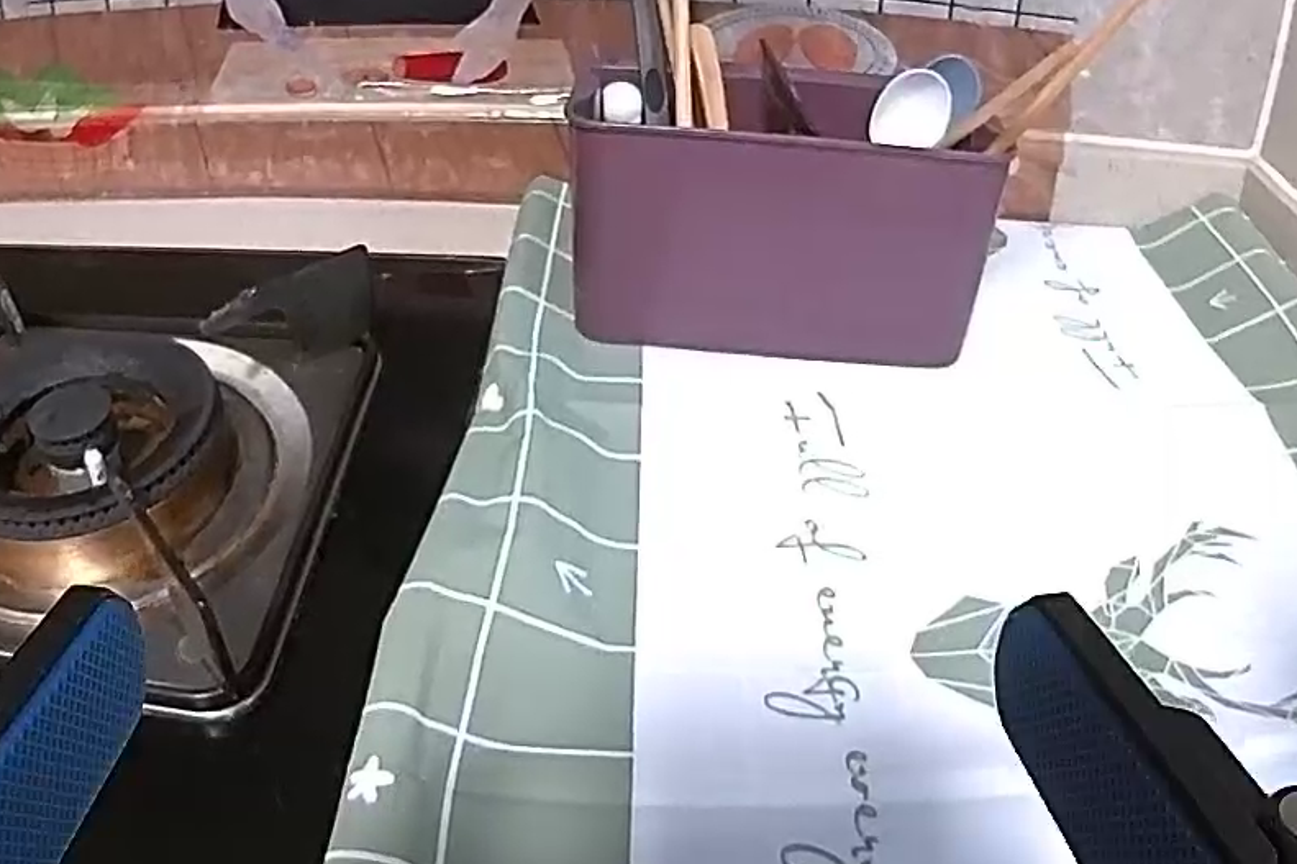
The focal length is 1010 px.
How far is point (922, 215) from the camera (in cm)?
39.9
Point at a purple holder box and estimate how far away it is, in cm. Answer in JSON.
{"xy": [822, 246], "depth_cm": 41.3}
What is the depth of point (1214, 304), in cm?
46.7
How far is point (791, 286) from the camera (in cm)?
42.5
